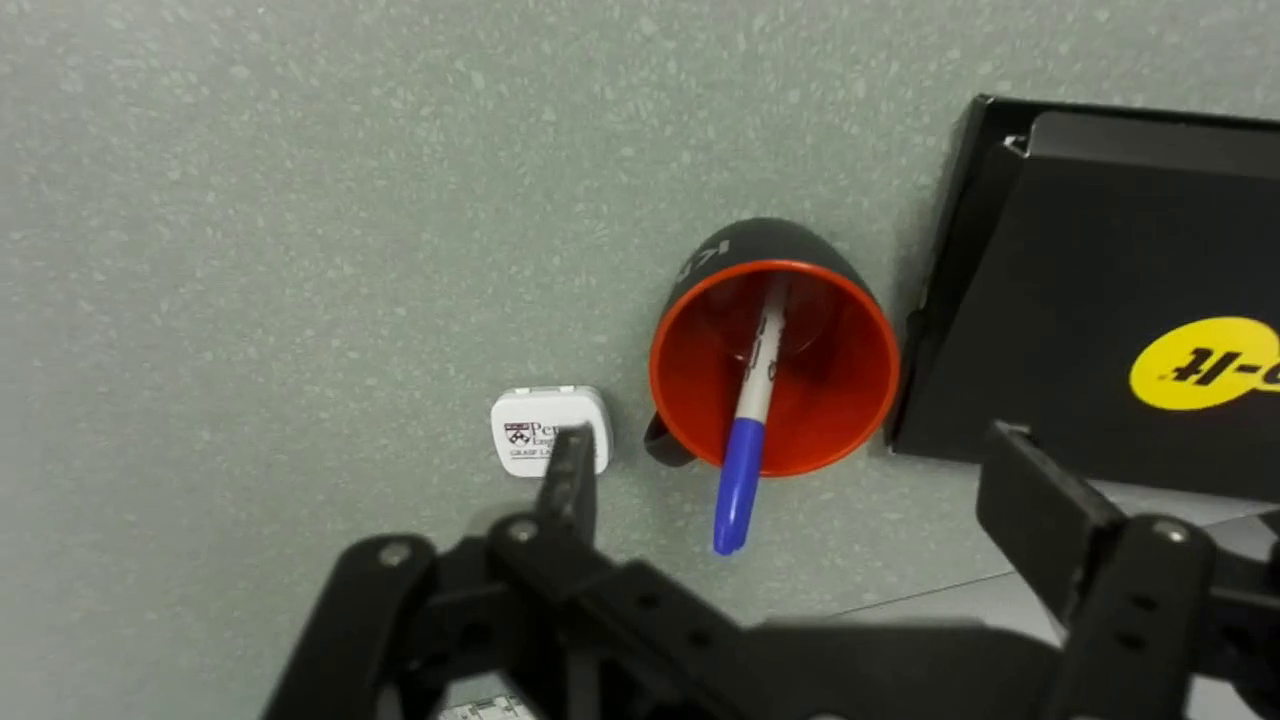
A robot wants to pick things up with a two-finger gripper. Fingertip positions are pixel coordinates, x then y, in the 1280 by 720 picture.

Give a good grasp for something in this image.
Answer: [[613, 366], [760, 512]]

